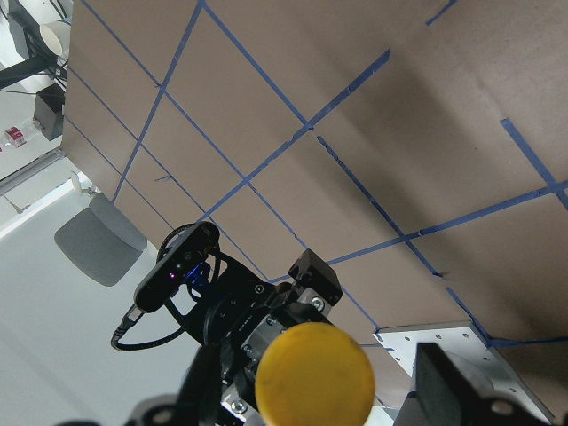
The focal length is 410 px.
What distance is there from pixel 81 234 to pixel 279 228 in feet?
5.316

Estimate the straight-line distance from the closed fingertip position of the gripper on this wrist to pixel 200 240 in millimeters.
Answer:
214

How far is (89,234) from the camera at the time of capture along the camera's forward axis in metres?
2.129

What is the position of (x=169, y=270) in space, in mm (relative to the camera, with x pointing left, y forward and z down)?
(96, 342, 46)

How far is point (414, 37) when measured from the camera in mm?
457

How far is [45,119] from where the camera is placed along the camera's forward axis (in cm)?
143.3

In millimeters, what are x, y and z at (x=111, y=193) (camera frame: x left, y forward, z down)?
(550, 1306, -68)

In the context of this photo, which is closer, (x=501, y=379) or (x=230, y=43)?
(x=230, y=43)

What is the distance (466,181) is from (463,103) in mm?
109

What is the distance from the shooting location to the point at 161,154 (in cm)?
96.2

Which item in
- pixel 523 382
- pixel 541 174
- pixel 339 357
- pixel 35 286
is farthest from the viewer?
pixel 35 286

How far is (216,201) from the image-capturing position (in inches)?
37.50

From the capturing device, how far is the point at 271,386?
15.1 cm

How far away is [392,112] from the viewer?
532mm

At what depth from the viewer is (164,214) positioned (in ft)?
3.842

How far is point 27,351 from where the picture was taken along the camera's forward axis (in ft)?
6.677

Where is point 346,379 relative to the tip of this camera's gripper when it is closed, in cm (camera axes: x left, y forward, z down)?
(-1.0, -1.0, 0.2)

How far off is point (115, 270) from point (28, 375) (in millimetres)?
641

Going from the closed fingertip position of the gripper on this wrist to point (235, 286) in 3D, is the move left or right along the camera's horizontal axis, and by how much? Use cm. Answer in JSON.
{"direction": "left", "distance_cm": 5.4}

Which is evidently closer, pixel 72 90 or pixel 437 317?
pixel 437 317

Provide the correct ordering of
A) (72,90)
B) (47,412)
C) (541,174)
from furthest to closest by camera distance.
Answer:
1. (47,412)
2. (72,90)
3. (541,174)

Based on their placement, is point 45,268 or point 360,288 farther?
point 45,268

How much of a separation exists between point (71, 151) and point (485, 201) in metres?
1.200

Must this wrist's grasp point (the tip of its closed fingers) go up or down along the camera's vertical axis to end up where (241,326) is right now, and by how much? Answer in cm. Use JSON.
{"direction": "down", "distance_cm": 2.7}

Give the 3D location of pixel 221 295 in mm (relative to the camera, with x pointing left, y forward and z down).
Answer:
(54, 349, 69)

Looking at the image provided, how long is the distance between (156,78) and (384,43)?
47.6cm

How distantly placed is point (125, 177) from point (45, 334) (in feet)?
4.558
